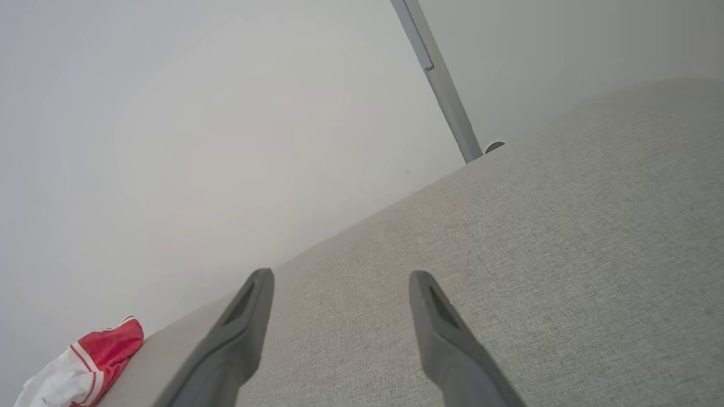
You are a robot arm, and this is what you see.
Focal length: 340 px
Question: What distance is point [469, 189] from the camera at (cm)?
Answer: 38.7cm

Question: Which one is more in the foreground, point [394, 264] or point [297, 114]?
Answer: point [394, 264]

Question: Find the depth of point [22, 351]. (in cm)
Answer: 82.8cm

